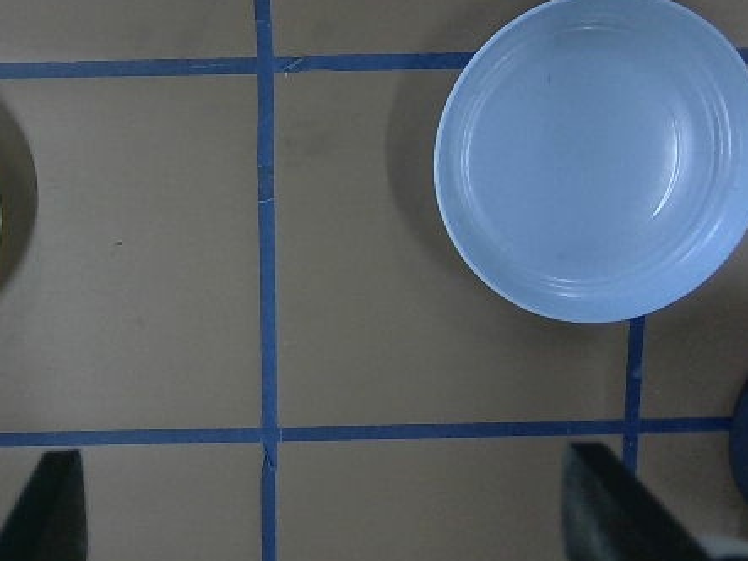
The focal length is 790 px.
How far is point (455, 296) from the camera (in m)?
0.506
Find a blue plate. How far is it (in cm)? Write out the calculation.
Pixel: (600, 156)
Edge pixels: (525, 308), (676, 5)
Size in pixels = sqrt((676 - 525)**2 + (308 - 5)**2) = 339 px
Real size ~ 19.8 cm
Depth = focal length * real size / size in pixels = 790 * 19.8 / 339 = 46.1 cm
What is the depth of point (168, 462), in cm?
52.0
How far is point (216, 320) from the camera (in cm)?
50.7
